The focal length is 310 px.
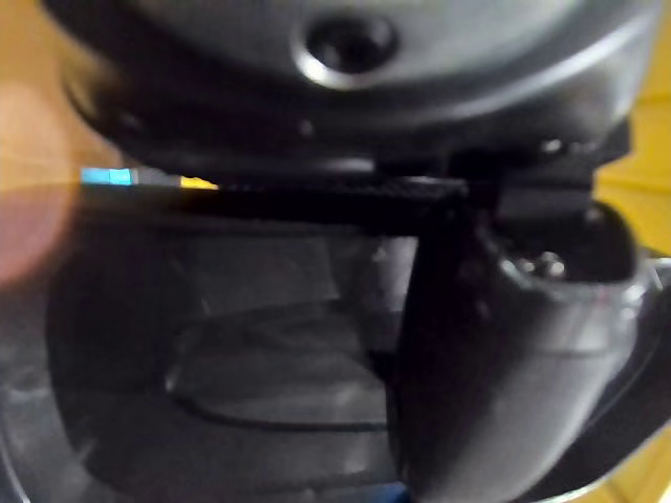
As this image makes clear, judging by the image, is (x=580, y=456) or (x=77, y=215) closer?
(x=77, y=215)

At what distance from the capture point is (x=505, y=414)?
0.051 metres

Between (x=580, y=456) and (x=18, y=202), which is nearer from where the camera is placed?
(x=18, y=202)

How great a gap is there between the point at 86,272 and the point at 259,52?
0.076 m

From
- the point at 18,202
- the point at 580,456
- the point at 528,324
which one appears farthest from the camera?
the point at 580,456

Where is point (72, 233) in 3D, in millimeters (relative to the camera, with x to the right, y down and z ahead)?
(-68, -9, 76)

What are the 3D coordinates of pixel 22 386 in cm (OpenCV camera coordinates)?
(-8.8, 3.2, 8.2)

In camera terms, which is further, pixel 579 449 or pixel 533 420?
pixel 579 449

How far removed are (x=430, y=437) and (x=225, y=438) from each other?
6.6 cm

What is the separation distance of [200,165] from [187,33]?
0.020 meters

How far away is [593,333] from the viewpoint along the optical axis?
0.133 ft

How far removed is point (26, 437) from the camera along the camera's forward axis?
83 millimetres

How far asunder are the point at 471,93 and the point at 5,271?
0.351 feet

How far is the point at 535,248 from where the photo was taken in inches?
1.79

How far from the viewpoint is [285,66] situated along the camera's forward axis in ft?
0.123

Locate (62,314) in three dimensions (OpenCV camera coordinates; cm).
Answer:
(-7.6, 1.2, 8.2)

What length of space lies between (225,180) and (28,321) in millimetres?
72

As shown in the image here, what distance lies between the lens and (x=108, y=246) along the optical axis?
0.256 ft

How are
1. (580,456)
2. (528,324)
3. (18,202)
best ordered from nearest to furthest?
(528,324) → (18,202) → (580,456)

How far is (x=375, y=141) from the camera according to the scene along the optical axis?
0.043m

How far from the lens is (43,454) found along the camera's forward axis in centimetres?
8.6

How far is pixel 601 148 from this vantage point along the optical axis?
0.156 feet

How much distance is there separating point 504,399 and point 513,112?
42 millimetres
